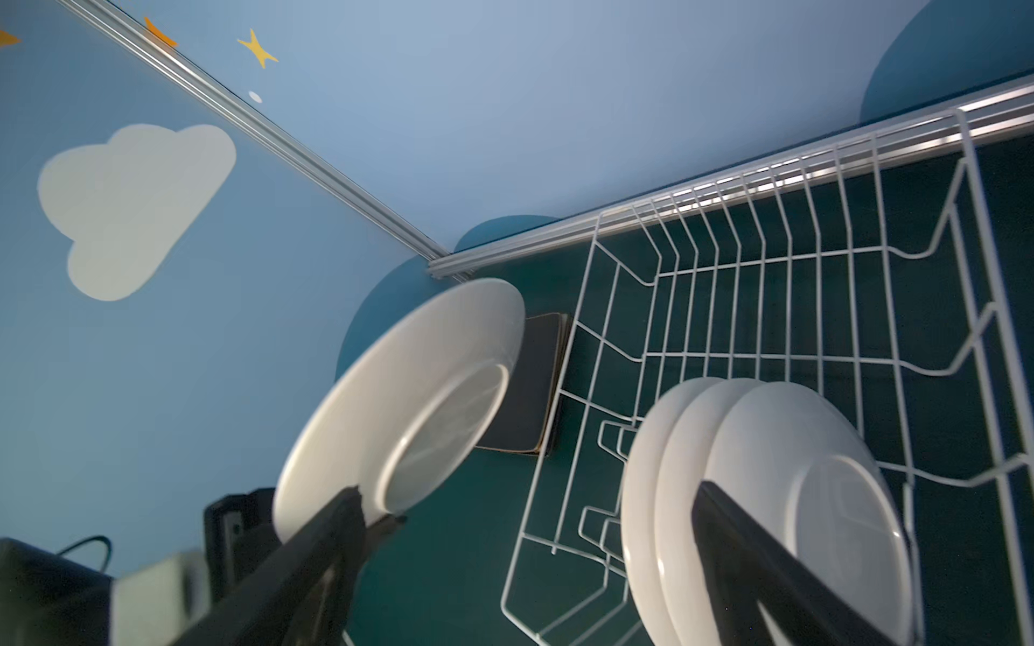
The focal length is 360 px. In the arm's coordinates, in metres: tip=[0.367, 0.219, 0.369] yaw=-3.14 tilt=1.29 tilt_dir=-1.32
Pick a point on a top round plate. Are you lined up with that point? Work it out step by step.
Top round plate: pixel (400, 420)
Going straight down, the gripper lands at: (801, 592)
Error right in the image: about -0.101 m
Error up in the image: about 0.058 m
Image right, in the arm's axes = (cos(yaw), sin(yaw)) = (cos(-3.14), sin(-3.14)) = (-1.000, -0.002)
Image up, in the arm's axes = (-sin(yaw), cos(yaw)) = (0.002, -1.000)
Move = error right * image right + error up * image up = -0.101 * (-1.000, -0.002) + 0.058 * (0.002, -1.000) = (0.101, -0.058) m
New position = tip + move = (0.367, 0.219) + (0.101, -0.058) = (0.468, 0.161) m
Length of the move = sqrt(0.101^2 + (-0.058)^2) = 0.116 m
Lined up (within 0.02 m)? 0.116 >= 0.02, so no
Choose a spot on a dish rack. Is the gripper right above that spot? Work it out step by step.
Dish rack: pixel (809, 272)
Going straight down, the gripper lands at: (801, 592)
Error right in the image: about 0.128 m
Error up in the image: about 0.251 m
Image right, in the arm's axes = (cos(yaw), sin(yaw)) = (cos(-3.14), sin(-3.14)) = (-1.000, -0.002)
Image up, in the arm's axes = (-sin(yaw), cos(yaw)) = (0.002, -1.000)
Move = error right * image right + error up * image up = 0.128 * (-1.000, -0.002) + 0.251 * (0.002, -1.000) = (-0.127, -0.251) m
New position = tip + move = (0.367, 0.219) + (-0.127, -0.251) = (0.240, -0.032) m
Length of the move = sqrt((-0.127)^2 + (-0.251)^2) = 0.281 m
Lined up (within 0.02 m)? 0.281 >= 0.02, so no
